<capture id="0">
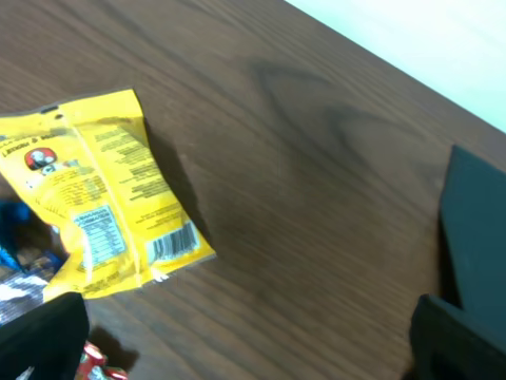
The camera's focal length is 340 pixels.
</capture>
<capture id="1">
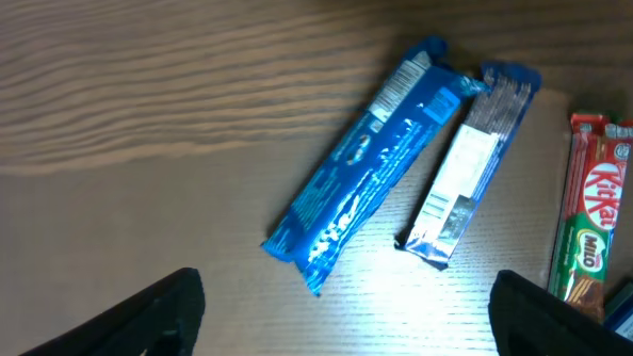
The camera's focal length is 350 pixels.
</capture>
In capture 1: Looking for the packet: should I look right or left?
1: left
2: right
2

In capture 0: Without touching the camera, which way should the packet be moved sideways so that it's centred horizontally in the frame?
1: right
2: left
1

